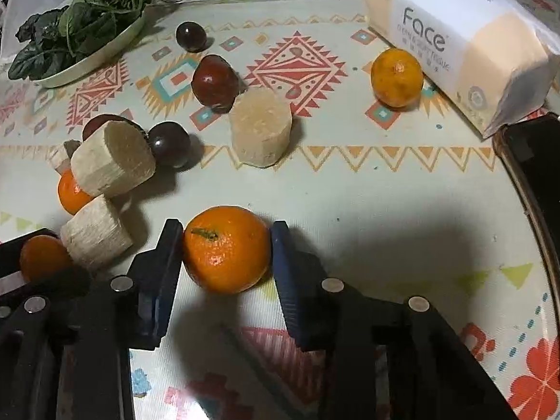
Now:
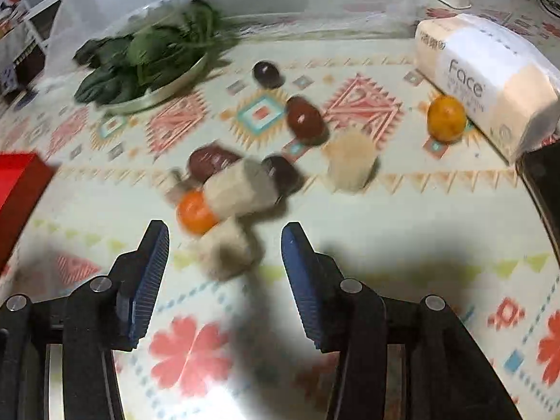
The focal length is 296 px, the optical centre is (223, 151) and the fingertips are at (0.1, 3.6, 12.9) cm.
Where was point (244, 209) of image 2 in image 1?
[112, 185]
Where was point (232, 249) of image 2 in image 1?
[101, 231]
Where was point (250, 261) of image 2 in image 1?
[127, 245]
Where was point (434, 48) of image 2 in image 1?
out of view
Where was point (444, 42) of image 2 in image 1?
out of view
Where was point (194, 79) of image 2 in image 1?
[124, 48]
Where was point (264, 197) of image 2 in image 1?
[139, 171]
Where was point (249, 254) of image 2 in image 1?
[122, 237]
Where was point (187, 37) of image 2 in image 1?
[118, 4]
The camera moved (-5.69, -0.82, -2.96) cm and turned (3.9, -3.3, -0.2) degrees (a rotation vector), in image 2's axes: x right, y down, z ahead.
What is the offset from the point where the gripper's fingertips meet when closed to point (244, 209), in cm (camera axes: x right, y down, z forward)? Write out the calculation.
Same point in image 1: (112, 185)
Lens distortion: small
Corrected for the turn = (112, 185) rotated by (-3.9, 3.3, 0.2) degrees = (130, 204)
Shift in x = 130 - 244 = -114 px
Pixels from centre = 130 - 223 = -93 px
Depth = (focal length * move right - pixels from centre * move ahead) / shift = (296 * (-5.69) - (-93) * (-2.96)) / (-114) = (-1684.24 - 275.28) / (-114) = -1959.52 / (-114) = 17.2 cm
Right of the camera = (x - centre x) * depth / focal length = (244 - 223) * 17.2 / 296 = 1.2 cm
Down from the camera = (y - centre y) * depth / focal length = (209 - 151) * 17.2 / 296 = 3.4 cm
Offset = (right, down, depth) - fingertips = (1.2, 3.4, 17.2) - (0.1, 3.6, 12.9) = (1.1, -0.2, 4.3) cm
Between the fingers? no
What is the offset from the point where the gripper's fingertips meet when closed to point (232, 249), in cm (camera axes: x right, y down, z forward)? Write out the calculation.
Same point in image 1: (101, 231)
Lens distortion: too large to triangulate
Depth by eye ~ 15.8 cm
Right of the camera ~ 0.5 cm
Down from the camera ~ 5.4 cm
Offset = (right, down, depth) - fingertips = (0.5, 5.4, 15.8) - (0.1, 3.6, 12.9) = (0.4, 1.8, 2.9) cm
Between the fingers? no
